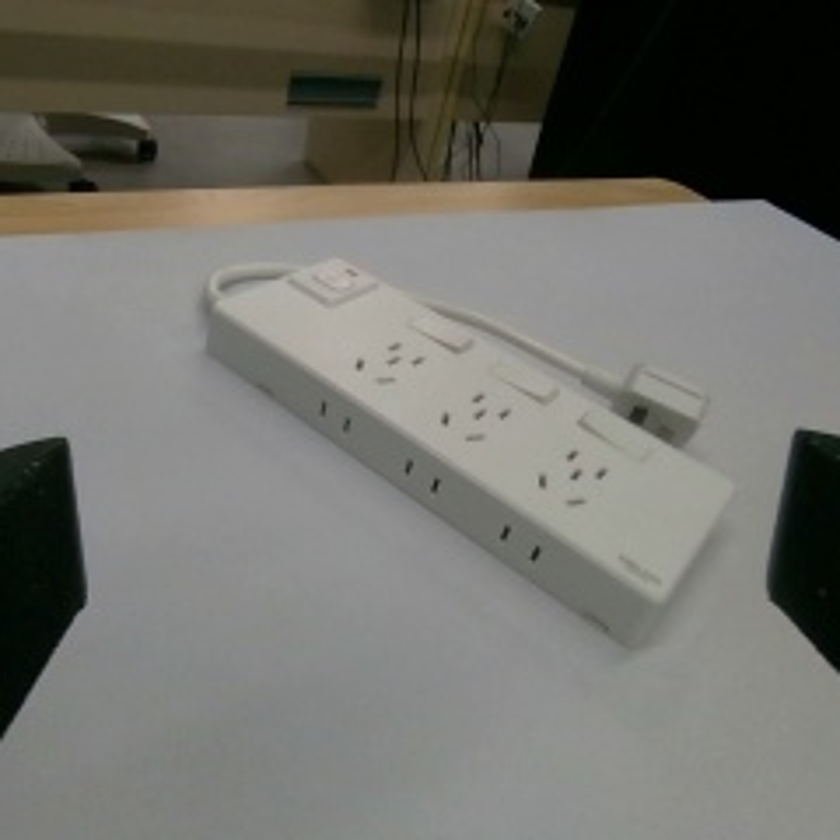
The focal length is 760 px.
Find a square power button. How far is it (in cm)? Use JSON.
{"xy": [334, 281], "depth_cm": 35.8}
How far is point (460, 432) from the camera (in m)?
0.288
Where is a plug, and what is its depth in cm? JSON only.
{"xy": [659, 400], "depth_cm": 32.1}
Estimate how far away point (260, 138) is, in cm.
234.0
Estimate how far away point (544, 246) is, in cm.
50.4
